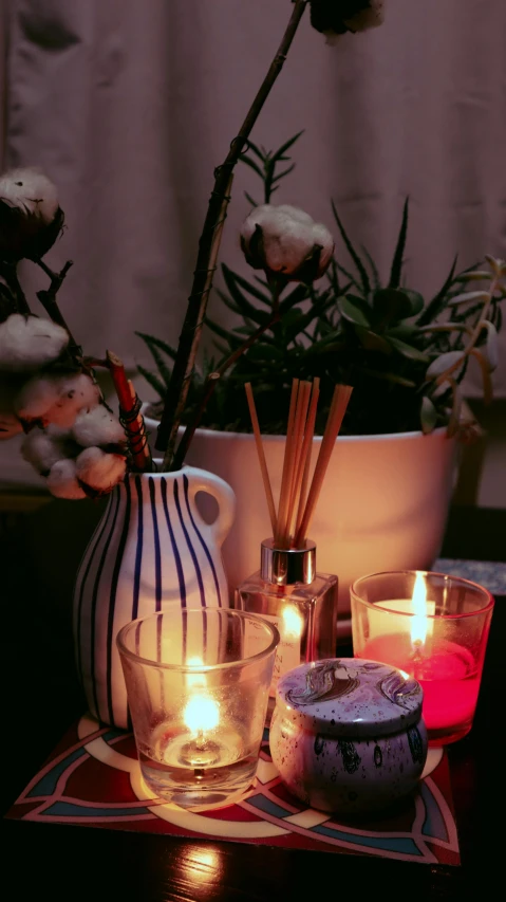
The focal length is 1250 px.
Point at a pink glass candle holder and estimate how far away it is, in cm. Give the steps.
Location: (428, 640)
Endpoints: (388, 574), (472, 720)
Apparent size = √((472 - 388)² + (720 - 574)²) = 168 px
True size ≈ 8.5 cm
Depth = focal length · true size / apparent size = 1250 · 8.5 / 168 = 63.2 cm
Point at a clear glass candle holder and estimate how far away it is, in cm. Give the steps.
Location: (198, 701)
Endpoints: (198, 610), (200, 809)
Apparent size = √((200 - 198)² + (809 - 610)²) = 199 px
True size ≈ 9.1 cm
Depth = focal length · true size / apparent size = 1250 · 9.1 / 199 = 57.2 cm
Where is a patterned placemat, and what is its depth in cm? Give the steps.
Location: (259, 816)
Endpoints: (31, 781), (455, 832)
Apparent size = √((455 - 31)² + (832 - 781)²) = 427 px
True size ≈ 19.1 cm
Depth = focal length · true size / apparent size = 1250 · 19.1 / 427 = 55.9 cm
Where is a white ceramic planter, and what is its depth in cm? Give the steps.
Location: (350, 507)
Endpoints: (151, 439), (447, 509)
Apparent size = √((447 - 151)² + (509 - 439)²) = 304 px
True size ≈ 17.3 cm
Depth = focal length · true size / apparent size = 1250 · 17.3 / 304 = 71.1 cm
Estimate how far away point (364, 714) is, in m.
0.552
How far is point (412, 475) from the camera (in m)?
0.716
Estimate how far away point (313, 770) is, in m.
0.551
